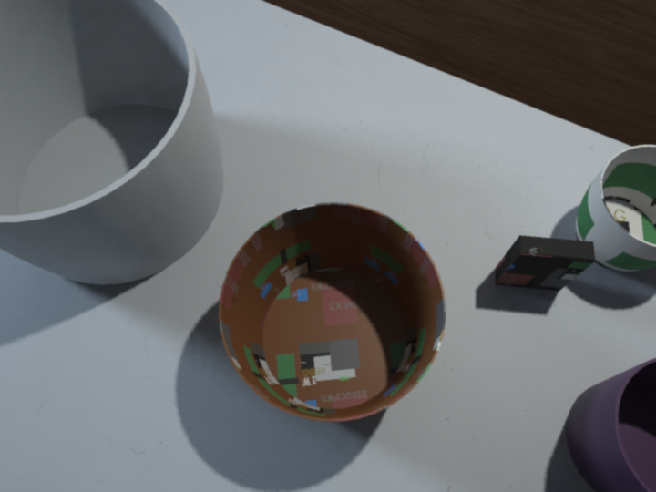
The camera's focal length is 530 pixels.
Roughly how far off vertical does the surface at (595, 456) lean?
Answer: 2°
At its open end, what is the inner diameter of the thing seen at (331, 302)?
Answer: 4.2 inches
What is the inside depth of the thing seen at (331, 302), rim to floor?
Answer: 2.5 inches
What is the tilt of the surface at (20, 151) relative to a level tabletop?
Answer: 81°
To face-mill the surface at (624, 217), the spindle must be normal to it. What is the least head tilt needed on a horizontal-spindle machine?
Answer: 90°
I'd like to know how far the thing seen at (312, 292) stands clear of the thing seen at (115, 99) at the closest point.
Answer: 1.8 inches
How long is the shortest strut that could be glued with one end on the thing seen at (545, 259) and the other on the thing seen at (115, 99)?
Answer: 6.9 inches
